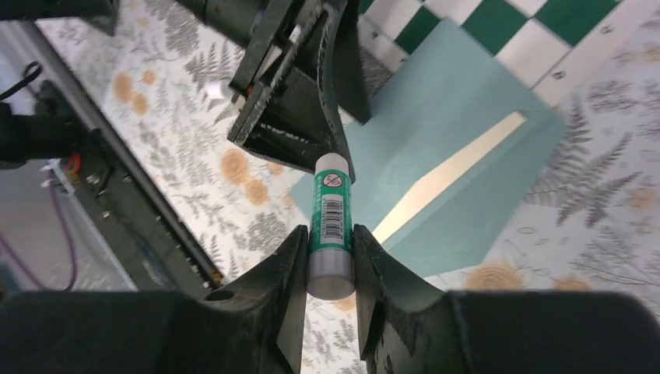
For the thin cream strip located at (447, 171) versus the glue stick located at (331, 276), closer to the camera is the glue stick.
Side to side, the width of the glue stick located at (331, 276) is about 1.7 cm.
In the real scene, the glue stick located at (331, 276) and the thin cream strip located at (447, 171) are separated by 19.5 cm, point to point.
